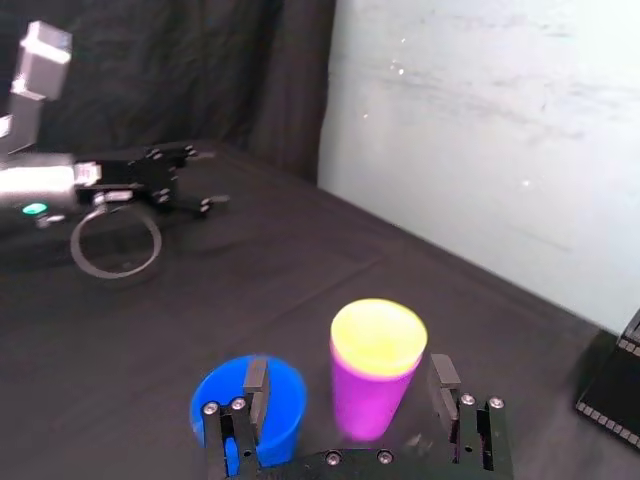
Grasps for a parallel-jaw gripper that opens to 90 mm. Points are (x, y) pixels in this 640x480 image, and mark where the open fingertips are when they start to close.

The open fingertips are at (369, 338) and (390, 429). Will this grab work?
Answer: No

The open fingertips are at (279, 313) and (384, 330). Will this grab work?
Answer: No

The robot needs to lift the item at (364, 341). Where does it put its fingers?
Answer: [[315, 347], [432, 375]]

